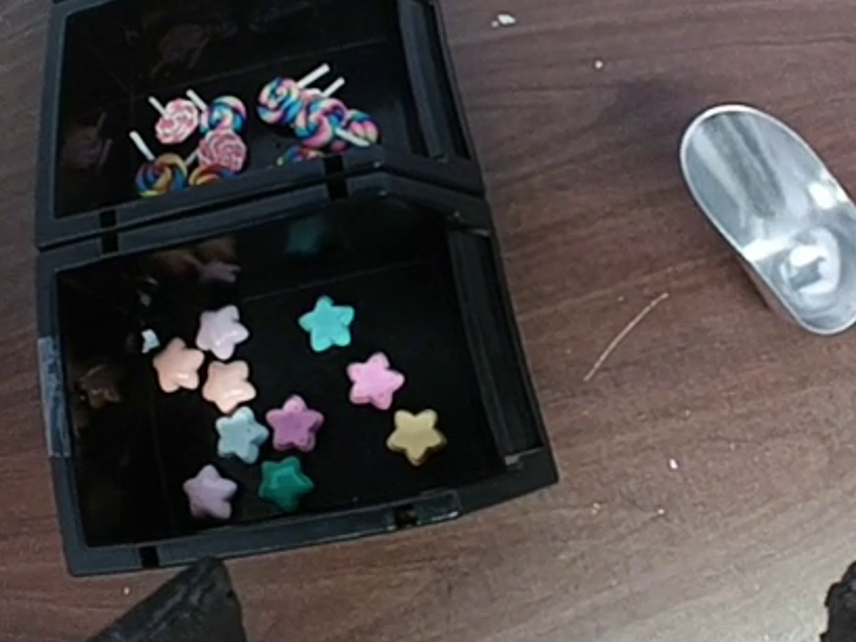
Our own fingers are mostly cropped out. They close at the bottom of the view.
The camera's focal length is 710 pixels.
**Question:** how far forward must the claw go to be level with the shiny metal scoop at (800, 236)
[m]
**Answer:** 0.218 m

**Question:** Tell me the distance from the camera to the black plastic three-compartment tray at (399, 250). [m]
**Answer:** 0.292 m

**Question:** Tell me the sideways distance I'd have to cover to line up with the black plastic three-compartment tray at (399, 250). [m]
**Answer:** 0.057 m left

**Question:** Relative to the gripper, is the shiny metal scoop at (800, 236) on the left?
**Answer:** no

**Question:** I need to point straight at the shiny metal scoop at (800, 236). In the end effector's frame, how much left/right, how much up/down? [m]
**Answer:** 0.120 m right, 0.035 m down

